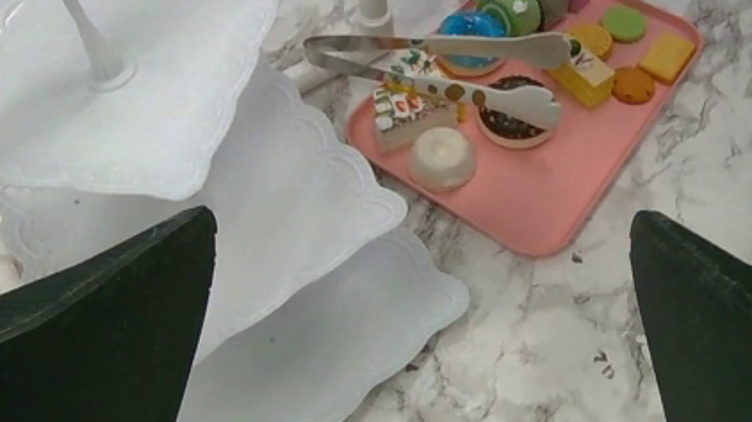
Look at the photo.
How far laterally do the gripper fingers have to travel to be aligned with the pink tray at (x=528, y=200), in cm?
right: 6.9
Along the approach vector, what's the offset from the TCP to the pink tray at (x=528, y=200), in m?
0.249
